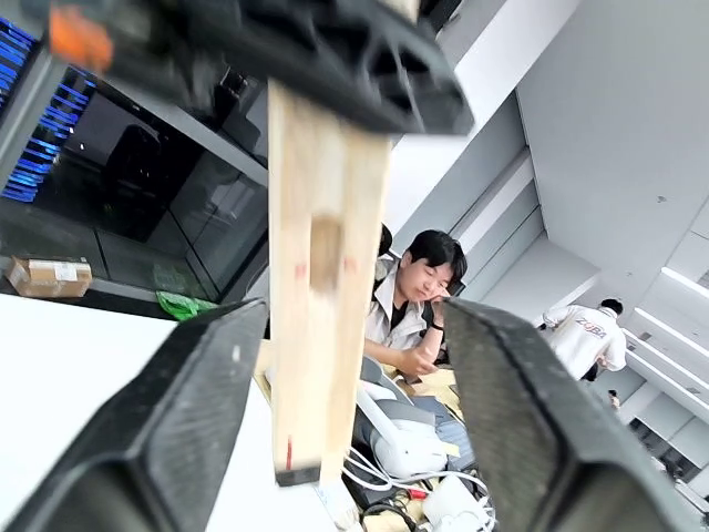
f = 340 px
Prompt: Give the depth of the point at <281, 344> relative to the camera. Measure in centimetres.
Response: 12.9 cm

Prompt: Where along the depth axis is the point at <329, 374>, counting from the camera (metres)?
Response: 0.140 m

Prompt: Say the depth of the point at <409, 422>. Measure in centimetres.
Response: 58.9 cm

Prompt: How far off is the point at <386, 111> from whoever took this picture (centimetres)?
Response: 9.4 cm

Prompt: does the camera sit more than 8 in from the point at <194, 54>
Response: no

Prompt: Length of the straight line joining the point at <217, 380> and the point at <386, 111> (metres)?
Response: 0.081 m

